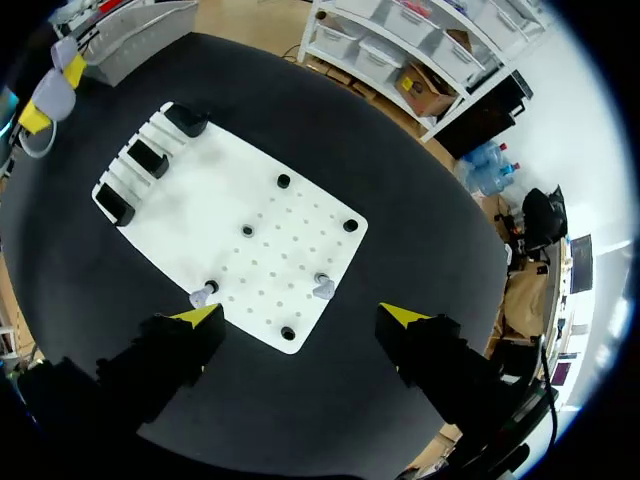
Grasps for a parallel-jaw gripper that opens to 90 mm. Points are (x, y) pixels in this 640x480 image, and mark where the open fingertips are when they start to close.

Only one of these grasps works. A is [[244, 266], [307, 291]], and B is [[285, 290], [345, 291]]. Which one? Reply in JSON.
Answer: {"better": "B", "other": "finger_hits_object"}

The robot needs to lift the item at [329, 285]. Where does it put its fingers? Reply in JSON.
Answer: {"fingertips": [[296, 264], [338, 311]]}

